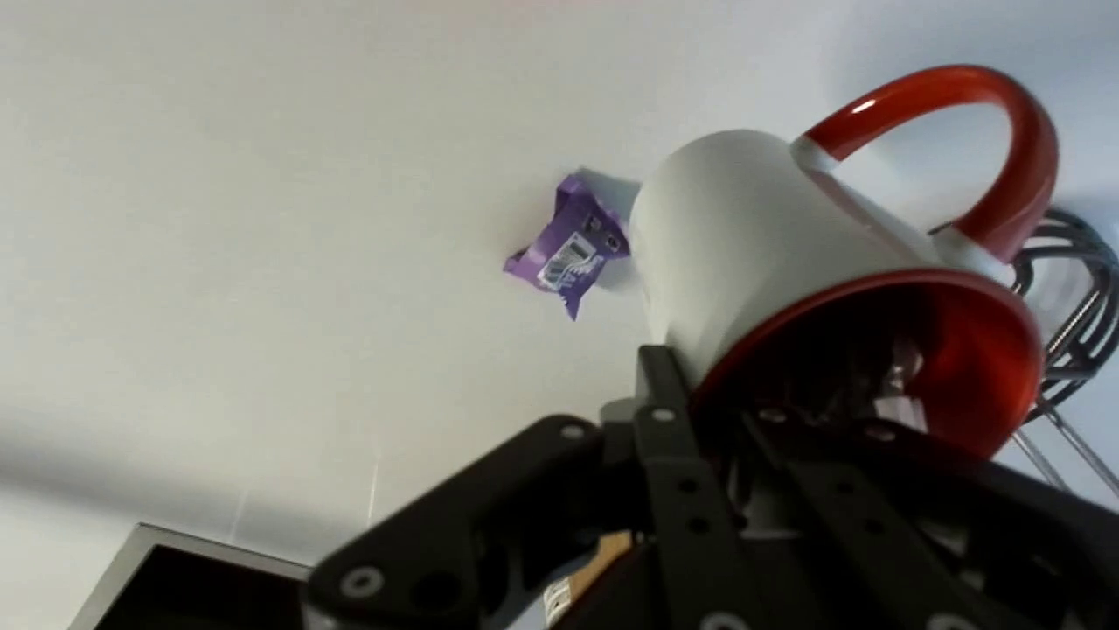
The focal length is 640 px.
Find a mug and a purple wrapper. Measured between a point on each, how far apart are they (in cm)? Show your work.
Mug: at (763, 243), depth ≈ 15.3 cm
Purple wrapper: at (580, 241), depth ≈ 28.9 cm
Difference across the image ≈ 4.3 cm
Depth difference = 28.9 - 15.3 = 13.6 cm
Straight-line distance = √(difference across the image² + depth difference²) = √(4.3² + 13.6²) = 14.3 cm
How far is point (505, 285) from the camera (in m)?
0.331
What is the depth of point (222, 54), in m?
0.246
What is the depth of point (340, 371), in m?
0.361
